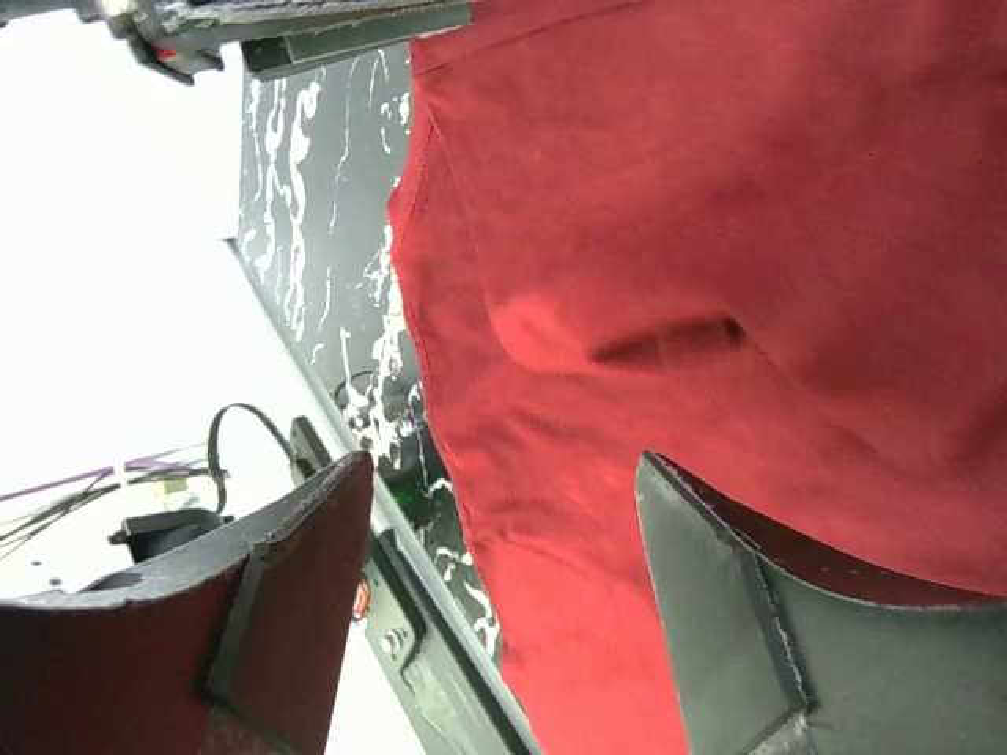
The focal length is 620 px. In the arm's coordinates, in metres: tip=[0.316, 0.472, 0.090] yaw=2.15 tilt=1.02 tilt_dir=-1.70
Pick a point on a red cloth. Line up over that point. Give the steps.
Red cloth: pixel (700, 232)
Where the gripper would land: (689, 403)
Gap right in the image ≈ 0.006 m
Gap up in the image ≈ 0.053 m
Image right, in the arm's axes = (cos(yaw), sin(yaw)) = (cos(2.15), sin(2.15)) = (-0.547, 0.837)
Image up, in the arm's axes = (-sin(yaw), cos(yaw)) = (-0.837, -0.547)
Move = gap right × image right + gap up × image up = 0.006 × (-0.547, 0.837) + 0.053 × (-0.837, -0.547) = (-0.048, -0.024) m
Target = tip + move = (0.316, 0.472) + (-0.048, -0.024) = (0.268, 0.448) m
Distance to move = √((-0.048)² + (-0.024)²) = 0.054 m
Lined up before the move (within 0.02 m)? 0.054 ≥ 0.02, so no
